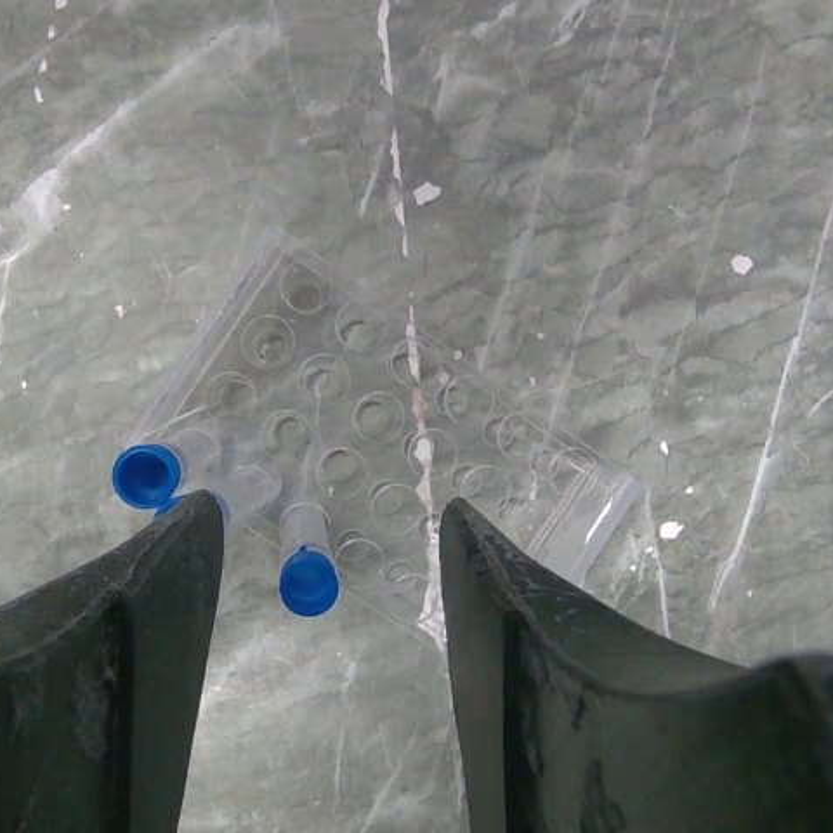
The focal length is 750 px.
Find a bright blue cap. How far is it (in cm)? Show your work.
Location: (309, 573)
Edges: (280, 581), (337, 581)
Apparent span = 337 - 280 = 57 px
Actual span ≈ 1.2 cm
Distance = focal length * actual span / apparent span = 750 * 1.2 / 57 = 15.8 cm
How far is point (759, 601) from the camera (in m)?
0.263
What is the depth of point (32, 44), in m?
0.230
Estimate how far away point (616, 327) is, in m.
0.253
